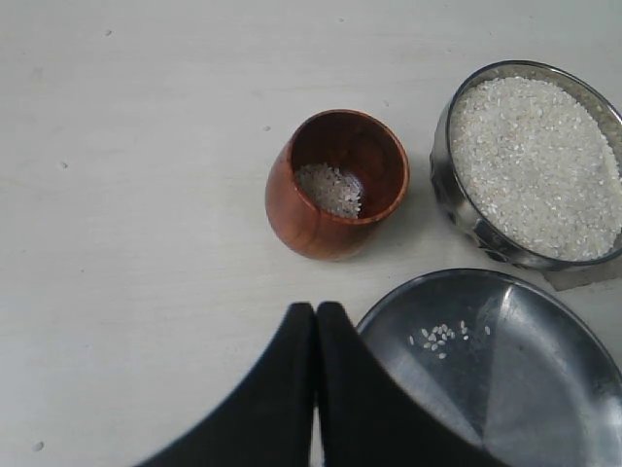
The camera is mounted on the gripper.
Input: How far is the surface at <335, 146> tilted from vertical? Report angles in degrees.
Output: 7
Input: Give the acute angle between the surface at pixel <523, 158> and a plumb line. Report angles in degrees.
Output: 84
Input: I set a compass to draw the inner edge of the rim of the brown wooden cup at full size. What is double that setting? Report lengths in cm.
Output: 6
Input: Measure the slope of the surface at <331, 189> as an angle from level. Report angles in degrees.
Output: 7
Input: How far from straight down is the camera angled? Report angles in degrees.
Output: 23
